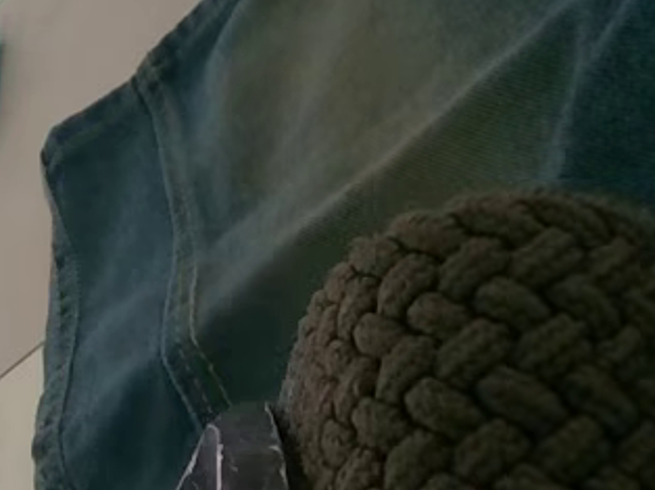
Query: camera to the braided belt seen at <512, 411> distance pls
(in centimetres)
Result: ~6.0 centimetres.
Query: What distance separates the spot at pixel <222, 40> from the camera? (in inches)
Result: ~12.3 inches.
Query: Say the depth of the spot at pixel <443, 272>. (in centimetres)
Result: ~6.7 centimetres.
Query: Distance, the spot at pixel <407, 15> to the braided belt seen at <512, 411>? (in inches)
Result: ~7.7 inches.
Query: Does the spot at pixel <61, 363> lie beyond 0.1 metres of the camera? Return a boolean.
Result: True
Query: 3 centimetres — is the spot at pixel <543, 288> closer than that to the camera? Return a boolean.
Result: False
